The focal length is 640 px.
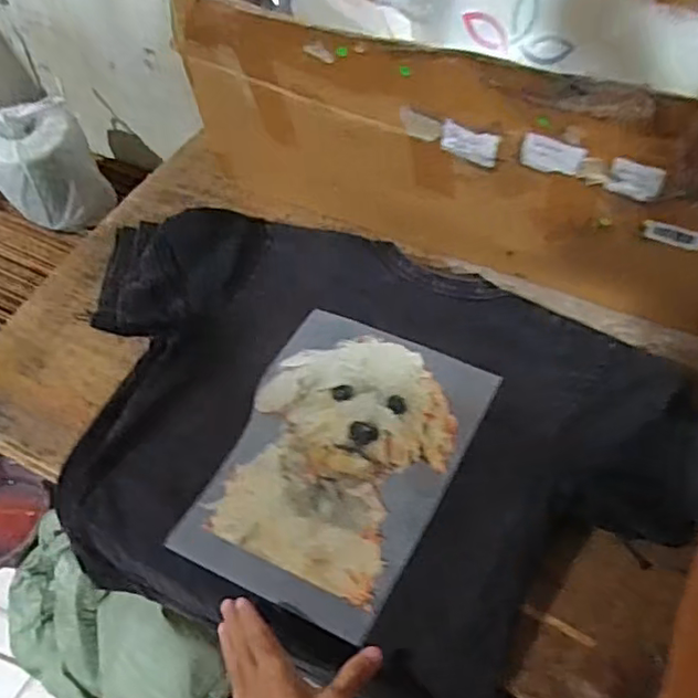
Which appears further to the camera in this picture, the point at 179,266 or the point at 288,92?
the point at 179,266

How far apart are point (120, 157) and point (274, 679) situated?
3.959 ft

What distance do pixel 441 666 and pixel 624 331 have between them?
1.329 ft

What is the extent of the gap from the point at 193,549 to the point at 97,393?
23.0cm

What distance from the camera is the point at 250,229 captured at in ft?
2.58

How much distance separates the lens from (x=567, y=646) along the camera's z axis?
49.4cm

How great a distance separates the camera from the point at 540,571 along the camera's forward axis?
527mm

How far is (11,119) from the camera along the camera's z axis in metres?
1.20

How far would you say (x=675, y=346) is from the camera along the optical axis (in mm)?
659

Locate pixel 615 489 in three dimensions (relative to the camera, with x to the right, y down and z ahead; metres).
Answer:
(0.231, 0.121, 0.526)

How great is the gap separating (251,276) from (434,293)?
0.21 m

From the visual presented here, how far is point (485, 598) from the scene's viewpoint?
19.80 inches

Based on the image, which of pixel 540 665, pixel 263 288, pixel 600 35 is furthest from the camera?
pixel 263 288

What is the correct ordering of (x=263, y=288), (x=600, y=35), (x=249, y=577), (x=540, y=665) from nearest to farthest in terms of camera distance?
(x=540, y=665)
(x=249, y=577)
(x=600, y=35)
(x=263, y=288)

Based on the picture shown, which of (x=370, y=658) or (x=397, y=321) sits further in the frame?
(x=397, y=321)

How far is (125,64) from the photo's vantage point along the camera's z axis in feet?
3.82

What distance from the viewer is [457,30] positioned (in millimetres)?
653

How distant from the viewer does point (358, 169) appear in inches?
28.60

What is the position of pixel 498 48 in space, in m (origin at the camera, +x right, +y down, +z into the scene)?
(0.147, -0.285, 0.656)

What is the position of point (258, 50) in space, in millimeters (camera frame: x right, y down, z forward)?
(-78, -270, 657)

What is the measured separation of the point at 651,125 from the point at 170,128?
926 millimetres

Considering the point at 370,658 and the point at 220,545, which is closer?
the point at 370,658

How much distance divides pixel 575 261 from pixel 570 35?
8.21 inches
